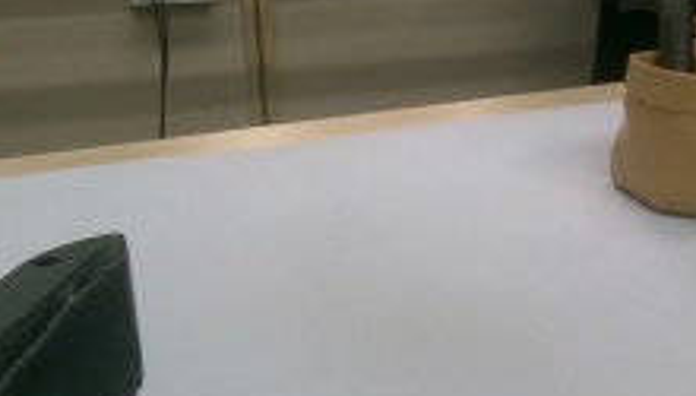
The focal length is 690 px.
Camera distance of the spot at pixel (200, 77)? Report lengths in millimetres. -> 1504 mm
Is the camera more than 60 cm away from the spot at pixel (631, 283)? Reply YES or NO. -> NO
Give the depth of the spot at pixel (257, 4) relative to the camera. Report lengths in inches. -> 59.0 in
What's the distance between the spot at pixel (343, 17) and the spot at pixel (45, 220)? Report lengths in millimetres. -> 1294 mm
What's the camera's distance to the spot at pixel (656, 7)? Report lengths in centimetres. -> 38.1 cm
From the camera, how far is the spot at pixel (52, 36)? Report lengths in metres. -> 1.361 m
